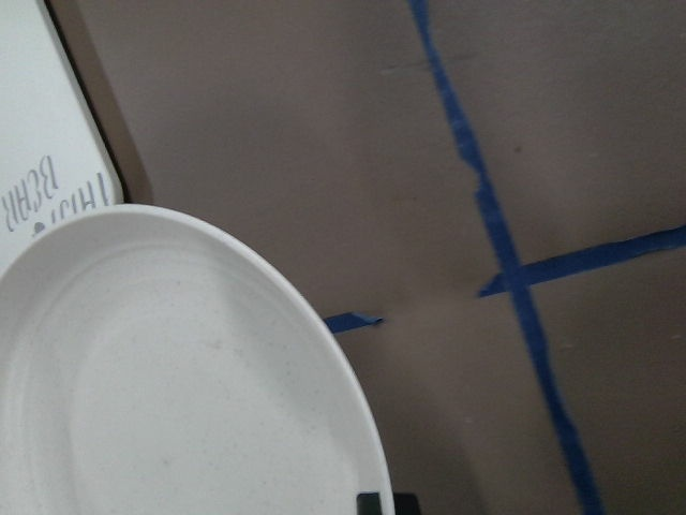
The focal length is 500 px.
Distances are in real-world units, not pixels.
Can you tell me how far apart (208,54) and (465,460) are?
275mm

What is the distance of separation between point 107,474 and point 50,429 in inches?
1.40

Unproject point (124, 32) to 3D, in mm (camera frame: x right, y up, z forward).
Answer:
(-143, 146, 323)

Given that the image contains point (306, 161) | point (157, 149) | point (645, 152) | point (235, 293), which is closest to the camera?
point (235, 293)

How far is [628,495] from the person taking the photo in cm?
23.3

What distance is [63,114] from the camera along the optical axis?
1.161 ft

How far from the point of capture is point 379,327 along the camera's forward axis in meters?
0.28

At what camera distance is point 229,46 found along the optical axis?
11.42 inches

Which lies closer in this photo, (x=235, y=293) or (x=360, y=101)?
(x=235, y=293)

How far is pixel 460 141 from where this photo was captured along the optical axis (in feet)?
0.79

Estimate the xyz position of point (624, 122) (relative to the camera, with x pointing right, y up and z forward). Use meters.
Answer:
(0.120, 0.057, 0.211)

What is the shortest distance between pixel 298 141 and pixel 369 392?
0.15 m

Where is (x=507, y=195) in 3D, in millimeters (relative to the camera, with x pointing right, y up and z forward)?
(78, 29, 236)

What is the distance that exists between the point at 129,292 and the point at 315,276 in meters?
0.11

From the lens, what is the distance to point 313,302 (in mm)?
292

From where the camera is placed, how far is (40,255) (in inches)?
7.79

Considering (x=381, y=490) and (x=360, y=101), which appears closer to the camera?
(x=381, y=490)

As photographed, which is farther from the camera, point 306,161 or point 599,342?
point 306,161

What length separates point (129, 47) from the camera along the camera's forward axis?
32.3 centimetres

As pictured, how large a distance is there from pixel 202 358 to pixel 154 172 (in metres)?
0.18

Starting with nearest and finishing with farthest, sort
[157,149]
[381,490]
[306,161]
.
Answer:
[381,490] → [306,161] → [157,149]

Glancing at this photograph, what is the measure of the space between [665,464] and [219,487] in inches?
7.76

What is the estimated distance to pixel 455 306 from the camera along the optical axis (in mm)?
255
